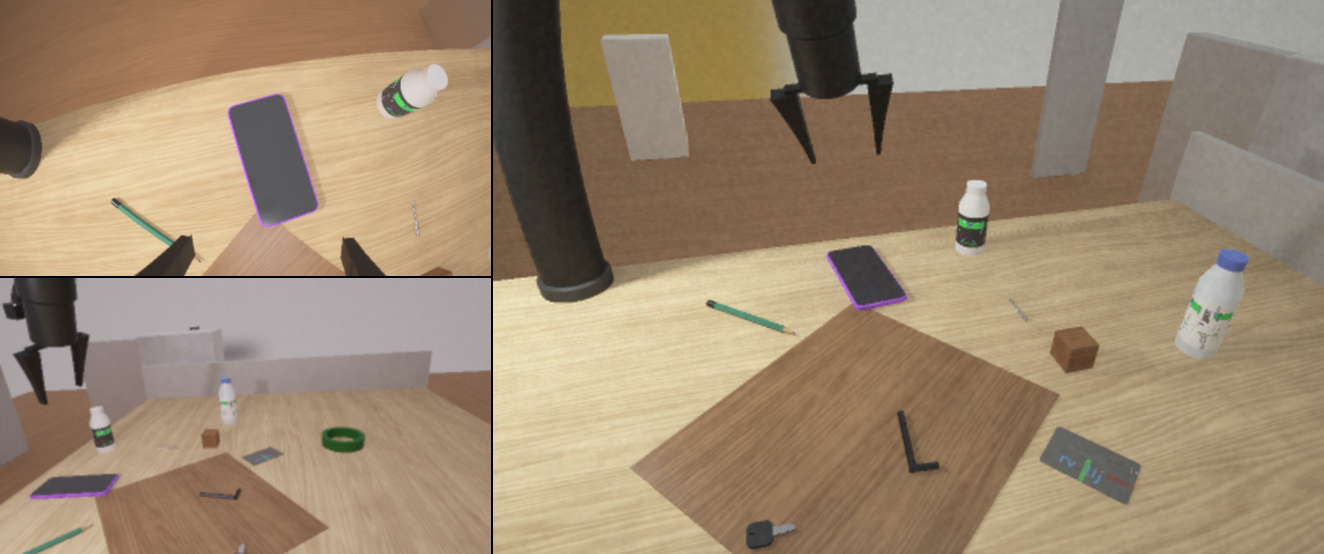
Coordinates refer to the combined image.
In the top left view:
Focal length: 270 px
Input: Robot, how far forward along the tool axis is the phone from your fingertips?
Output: approximately 20.7 cm
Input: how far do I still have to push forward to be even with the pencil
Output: approximately 15.8 cm
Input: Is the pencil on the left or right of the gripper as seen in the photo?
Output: left
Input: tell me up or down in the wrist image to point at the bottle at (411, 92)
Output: up
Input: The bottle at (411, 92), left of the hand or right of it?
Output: right
